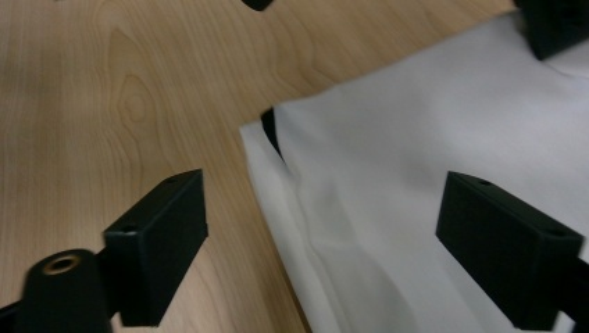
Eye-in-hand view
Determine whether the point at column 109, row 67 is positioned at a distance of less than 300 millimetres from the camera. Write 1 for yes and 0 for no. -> 1
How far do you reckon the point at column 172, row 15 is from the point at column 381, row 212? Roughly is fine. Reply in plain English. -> The distance is about 222 millimetres.
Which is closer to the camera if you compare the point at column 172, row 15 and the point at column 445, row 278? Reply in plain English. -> Should be the point at column 445, row 278.
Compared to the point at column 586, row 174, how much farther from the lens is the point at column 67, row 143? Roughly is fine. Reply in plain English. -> 25 millimetres more distance.
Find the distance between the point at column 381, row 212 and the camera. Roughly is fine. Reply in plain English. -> Its depth is about 152 millimetres.
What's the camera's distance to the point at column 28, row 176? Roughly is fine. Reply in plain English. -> I'd say 169 millimetres.
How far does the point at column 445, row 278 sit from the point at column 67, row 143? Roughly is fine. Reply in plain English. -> I get 218 millimetres.
